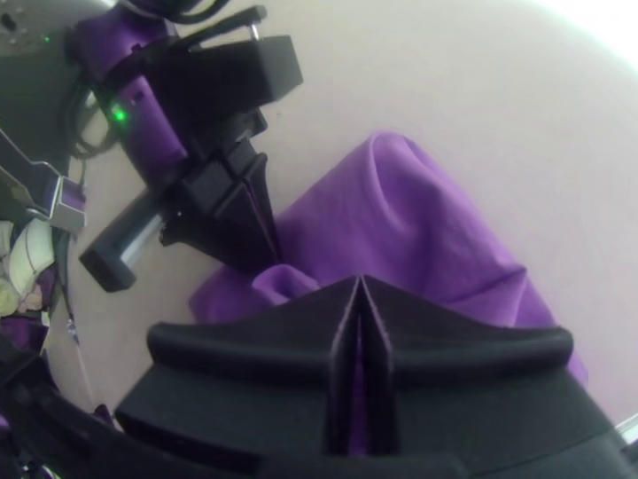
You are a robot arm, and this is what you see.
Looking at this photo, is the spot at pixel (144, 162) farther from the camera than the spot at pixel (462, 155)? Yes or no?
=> no
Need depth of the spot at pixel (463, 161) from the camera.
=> 18.2 cm
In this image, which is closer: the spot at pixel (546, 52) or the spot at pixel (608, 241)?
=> the spot at pixel (608, 241)
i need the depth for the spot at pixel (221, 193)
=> 14.8 cm
